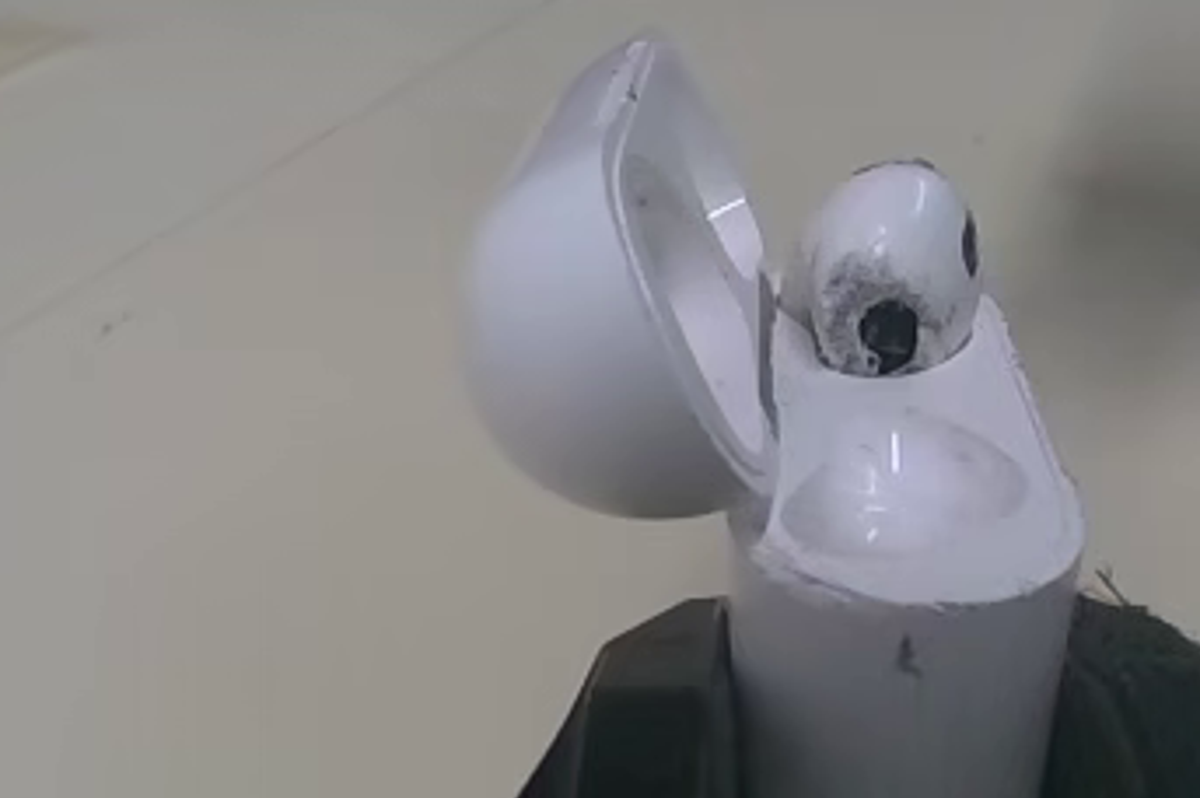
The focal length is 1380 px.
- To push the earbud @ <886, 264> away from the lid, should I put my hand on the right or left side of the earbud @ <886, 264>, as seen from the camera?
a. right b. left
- b.
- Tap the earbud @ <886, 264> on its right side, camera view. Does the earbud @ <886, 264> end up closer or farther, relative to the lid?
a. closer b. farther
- a.
